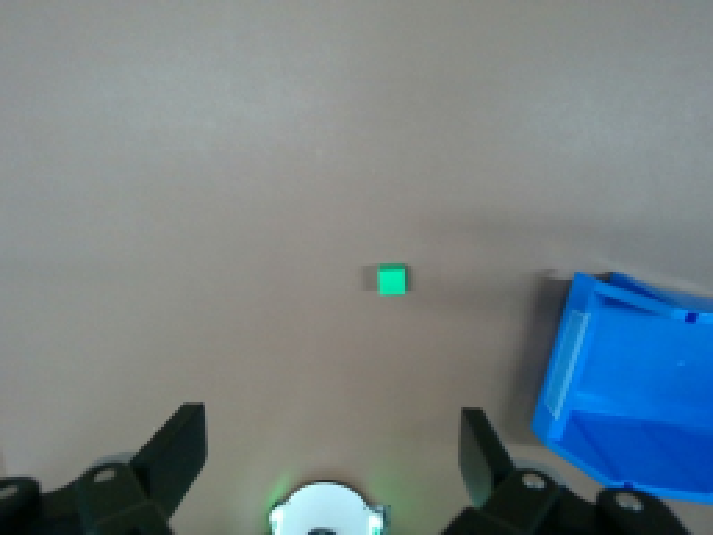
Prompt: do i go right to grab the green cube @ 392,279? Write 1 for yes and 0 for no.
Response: 1

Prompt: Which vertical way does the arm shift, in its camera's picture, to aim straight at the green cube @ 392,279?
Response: up

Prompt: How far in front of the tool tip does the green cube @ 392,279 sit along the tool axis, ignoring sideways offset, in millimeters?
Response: about 418 mm

